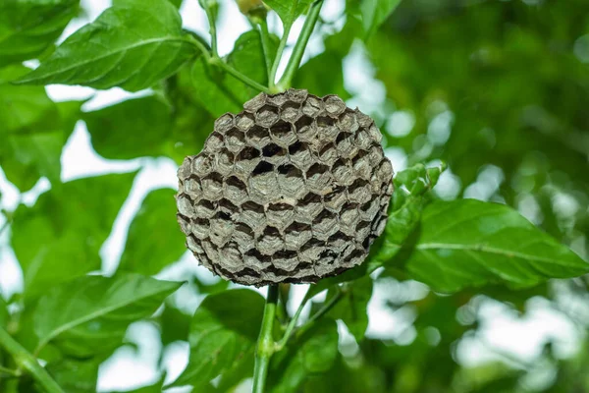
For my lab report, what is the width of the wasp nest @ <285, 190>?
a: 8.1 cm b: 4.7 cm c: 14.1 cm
b
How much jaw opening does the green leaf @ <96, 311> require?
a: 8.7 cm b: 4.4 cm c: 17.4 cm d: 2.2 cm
d
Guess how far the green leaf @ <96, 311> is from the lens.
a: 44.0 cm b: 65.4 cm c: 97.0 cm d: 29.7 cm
d
